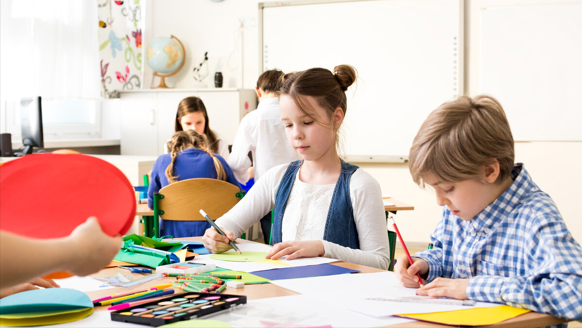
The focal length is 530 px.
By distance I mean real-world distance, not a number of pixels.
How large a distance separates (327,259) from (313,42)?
150 inches

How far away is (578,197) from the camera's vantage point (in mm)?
4430

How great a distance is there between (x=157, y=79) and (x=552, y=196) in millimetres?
3941

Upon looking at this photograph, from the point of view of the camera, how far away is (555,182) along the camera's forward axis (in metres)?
4.46

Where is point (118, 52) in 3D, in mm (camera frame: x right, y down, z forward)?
(-1689, -1096, 5199)

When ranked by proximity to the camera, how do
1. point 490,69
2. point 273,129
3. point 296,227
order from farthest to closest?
point 490,69, point 273,129, point 296,227

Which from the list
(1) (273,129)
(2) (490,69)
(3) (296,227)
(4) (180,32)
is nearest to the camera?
(3) (296,227)

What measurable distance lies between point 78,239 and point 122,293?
46 cm

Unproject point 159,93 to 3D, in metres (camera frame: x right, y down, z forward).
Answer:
(-1.28, -0.69, 5.12)

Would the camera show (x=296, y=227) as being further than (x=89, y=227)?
Yes

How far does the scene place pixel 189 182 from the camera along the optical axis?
248cm

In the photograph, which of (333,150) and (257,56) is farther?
(257,56)

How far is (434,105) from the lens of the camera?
4652 millimetres

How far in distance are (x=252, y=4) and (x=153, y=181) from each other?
2.90 meters

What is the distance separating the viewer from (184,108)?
141 inches

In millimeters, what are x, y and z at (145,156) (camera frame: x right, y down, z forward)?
(-1241, -62, 4508)

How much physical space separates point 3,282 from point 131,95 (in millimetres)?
4865

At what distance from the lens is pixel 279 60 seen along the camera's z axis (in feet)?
16.5

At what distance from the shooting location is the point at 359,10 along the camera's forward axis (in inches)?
187

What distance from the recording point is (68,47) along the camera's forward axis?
178 inches

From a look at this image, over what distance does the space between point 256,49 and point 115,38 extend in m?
1.37

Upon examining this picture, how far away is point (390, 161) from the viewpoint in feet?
15.7

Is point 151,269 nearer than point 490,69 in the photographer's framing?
Yes
